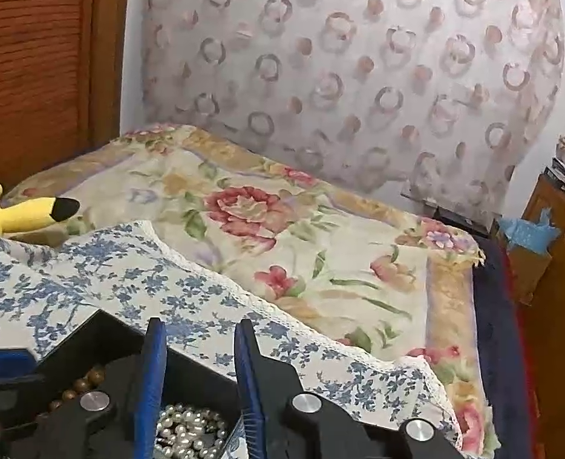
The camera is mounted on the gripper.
Need the camera-distance difference: the point at (215, 286) minus the pearls at (190, 430).
About 20.3 inches further away.
Which is nearer to the camera, would you say: the box at (94, 334) or the point at (431, 17)?
The box at (94, 334).
How far away from the viewer does the point at (455, 112) sit?
I'd estimate 67.2 inches.
How far does the point at (409, 238) lie from the point of view of this shot?
It's about 45.4 inches away.
how far away is the point at (279, 291) from the camera in this shot
Around 31.9 inches.
how about the point at (438, 289), is it farther than 80 inches from the camera
True or false?
False.
How far off is the point at (97, 22) from whoever took this picture?
It's roughly 39.2 inches from the lens.
